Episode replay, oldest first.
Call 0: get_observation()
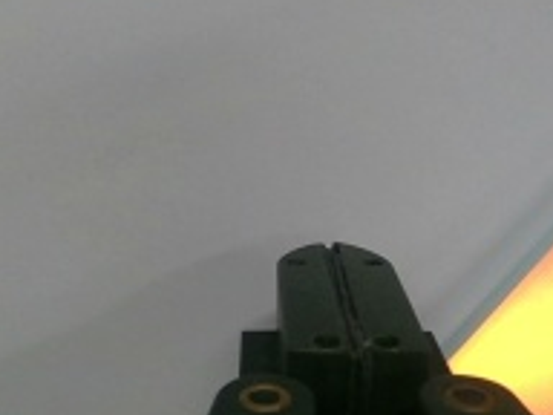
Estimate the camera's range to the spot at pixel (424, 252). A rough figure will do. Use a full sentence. Measured from the camera, the spot at pixel (424, 252) is 12cm away.
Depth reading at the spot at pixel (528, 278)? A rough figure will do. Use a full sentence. From the viewpoint of this photo, the spot at pixel (528, 278) is 12cm away.
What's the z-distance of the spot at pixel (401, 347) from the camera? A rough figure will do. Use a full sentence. Along the camera's viewing axis, the spot at pixel (401, 347) is 8cm out.
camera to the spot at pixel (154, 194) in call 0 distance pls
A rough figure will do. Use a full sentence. The range from the camera to the spot at pixel (154, 194) in call 0 is 13cm.
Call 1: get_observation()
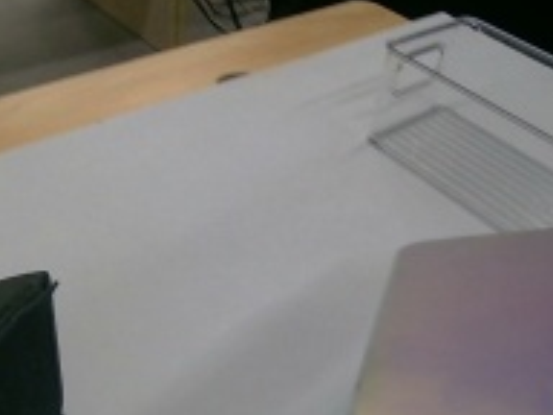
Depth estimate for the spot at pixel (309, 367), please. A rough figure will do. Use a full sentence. The spot at pixel (309, 367) sits 30cm from the camera.
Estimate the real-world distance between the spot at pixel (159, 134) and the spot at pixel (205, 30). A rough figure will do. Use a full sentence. From the spot at pixel (159, 134) to the spot at pixel (205, 30) it is 147cm.
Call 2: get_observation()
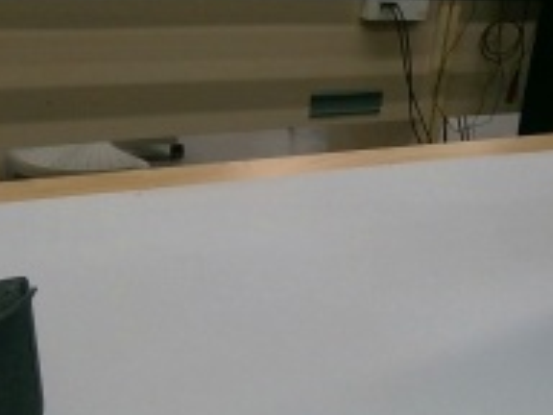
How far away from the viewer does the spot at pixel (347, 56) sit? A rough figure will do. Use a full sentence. Measured from the camera, the spot at pixel (347, 56) is 161cm away.
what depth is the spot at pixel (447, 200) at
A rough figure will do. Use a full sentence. Relative to the camera, the spot at pixel (447, 200) sits at a depth of 46cm.
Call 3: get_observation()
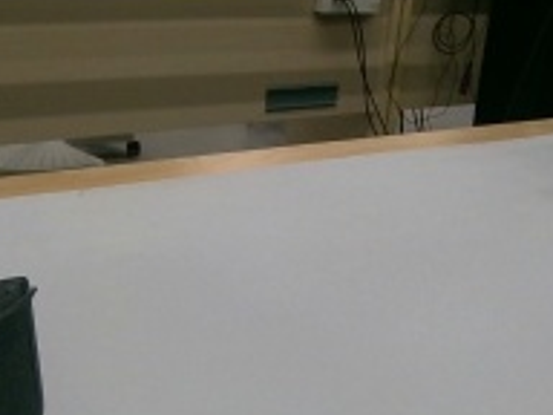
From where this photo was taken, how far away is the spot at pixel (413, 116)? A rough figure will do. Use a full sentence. From the viewpoint of this photo, the spot at pixel (413, 116) is 180cm away.
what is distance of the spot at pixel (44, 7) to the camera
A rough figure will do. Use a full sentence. Measured from the camera, the spot at pixel (44, 7) is 131cm away.
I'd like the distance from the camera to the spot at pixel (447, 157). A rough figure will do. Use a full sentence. The camera is separated from the spot at pixel (447, 157) by 53cm.
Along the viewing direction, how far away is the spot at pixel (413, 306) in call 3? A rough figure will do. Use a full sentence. Along the camera's viewing axis, the spot at pixel (413, 306) in call 3 is 31cm out.
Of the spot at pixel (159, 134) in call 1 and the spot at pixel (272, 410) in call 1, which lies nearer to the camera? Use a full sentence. Between the spot at pixel (159, 134) in call 1 and the spot at pixel (272, 410) in call 1, the one that comes first in depth is the spot at pixel (272, 410) in call 1.
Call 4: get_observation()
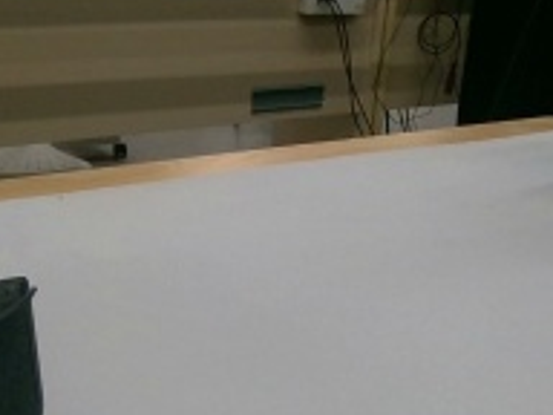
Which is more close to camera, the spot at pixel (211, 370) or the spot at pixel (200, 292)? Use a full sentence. Of the two, the spot at pixel (211, 370) and the spot at pixel (200, 292), the one nearest the camera is the spot at pixel (211, 370).
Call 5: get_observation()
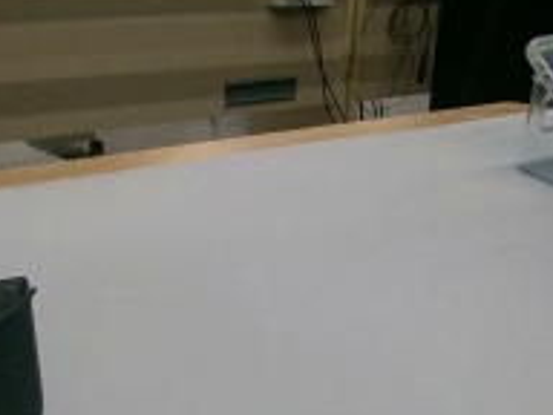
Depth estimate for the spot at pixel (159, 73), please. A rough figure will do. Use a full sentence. From where the picture was taken, the spot at pixel (159, 73) is about 152cm away.
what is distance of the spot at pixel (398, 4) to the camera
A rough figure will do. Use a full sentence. The distance from the camera to the spot at pixel (398, 4) is 175cm.
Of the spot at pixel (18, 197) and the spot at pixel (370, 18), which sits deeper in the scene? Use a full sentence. For the spot at pixel (18, 197) versus the spot at pixel (370, 18), the deeper object is the spot at pixel (370, 18).
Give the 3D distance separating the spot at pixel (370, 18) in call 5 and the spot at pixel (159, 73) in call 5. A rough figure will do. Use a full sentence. A straight line from the spot at pixel (370, 18) in call 5 to the spot at pixel (159, 73) in call 5 would be 60cm long.
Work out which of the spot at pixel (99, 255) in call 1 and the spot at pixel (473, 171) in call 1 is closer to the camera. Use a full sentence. Measured from the camera, the closer of the spot at pixel (99, 255) in call 1 and the spot at pixel (473, 171) in call 1 is the spot at pixel (99, 255) in call 1.
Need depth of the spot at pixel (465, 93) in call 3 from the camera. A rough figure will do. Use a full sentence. The estimated depth of the spot at pixel (465, 93) in call 3 from the camera is 187cm.
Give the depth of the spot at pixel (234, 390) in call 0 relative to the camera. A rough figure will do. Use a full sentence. The depth of the spot at pixel (234, 390) in call 0 is 7cm.
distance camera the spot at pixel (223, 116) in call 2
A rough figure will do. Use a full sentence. The depth of the spot at pixel (223, 116) in call 2 is 156cm.
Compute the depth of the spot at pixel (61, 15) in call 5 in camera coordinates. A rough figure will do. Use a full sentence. From the lens, the spot at pixel (61, 15) in call 5 is about 136cm away.
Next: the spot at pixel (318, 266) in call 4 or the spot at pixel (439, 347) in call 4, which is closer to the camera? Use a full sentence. Of the spot at pixel (318, 266) in call 4 and the spot at pixel (439, 347) in call 4, the camera is closer to the spot at pixel (439, 347) in call 4.
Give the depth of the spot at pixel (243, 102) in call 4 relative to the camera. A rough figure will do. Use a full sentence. Seen from the camera, the spot at pixel (243, 102) in call 4 lies at a depth of 161cm.
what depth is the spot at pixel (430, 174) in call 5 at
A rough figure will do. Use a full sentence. The picture puts the spot at pixel (430, 174) in call 5 at a depth of 48cm.
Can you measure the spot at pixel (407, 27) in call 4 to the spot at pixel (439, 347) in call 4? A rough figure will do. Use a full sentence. Measured point to point, the spot at pixel (407, 27) in call 4 and the spot at pixel (439, 347) in call 4 are 156cm apart.
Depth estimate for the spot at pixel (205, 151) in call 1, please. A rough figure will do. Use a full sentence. The scene depth at the spot at pixel (205, 151) in call 1 is 43cm.
